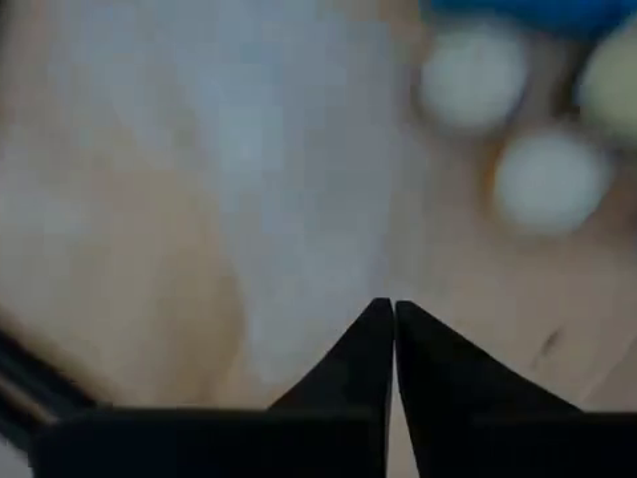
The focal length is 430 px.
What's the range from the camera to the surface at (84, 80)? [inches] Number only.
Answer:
13.3
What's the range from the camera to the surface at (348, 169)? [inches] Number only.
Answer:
11.2
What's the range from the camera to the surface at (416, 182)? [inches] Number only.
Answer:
10.8
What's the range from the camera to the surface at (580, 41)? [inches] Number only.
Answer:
8.7
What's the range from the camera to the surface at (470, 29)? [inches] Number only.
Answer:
8.9
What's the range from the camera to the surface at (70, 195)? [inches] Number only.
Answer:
13.9
